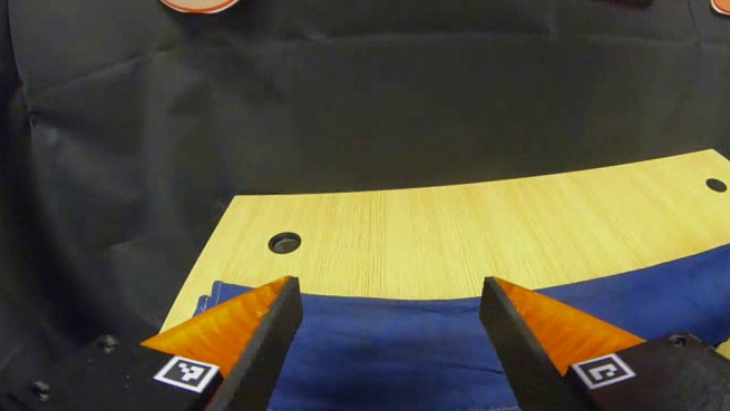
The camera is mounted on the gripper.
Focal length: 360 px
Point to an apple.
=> I don't see the apple anywhere in the frame.
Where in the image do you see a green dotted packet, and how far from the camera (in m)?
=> I don't see a green dotted packet.
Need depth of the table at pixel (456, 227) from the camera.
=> The distance from the camera to the table at pixel (456, 227) is 0.580 m.
